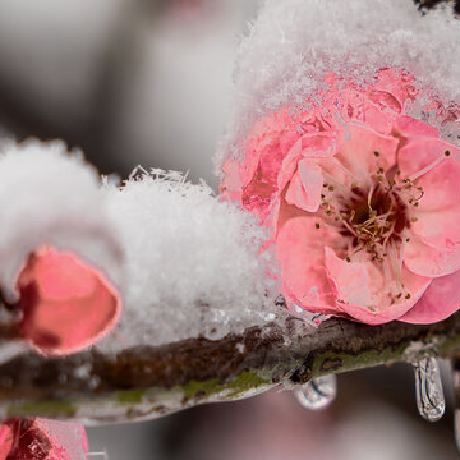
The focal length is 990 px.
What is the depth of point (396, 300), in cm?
8.6
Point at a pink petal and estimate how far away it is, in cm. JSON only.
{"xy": [444, 207], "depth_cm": 8.9}
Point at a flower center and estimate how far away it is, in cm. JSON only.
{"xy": [373, 214], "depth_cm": 9.6}
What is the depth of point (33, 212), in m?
0.065
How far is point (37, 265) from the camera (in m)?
0.065
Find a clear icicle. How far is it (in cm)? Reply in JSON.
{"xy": [428, 389], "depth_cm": 9.7}
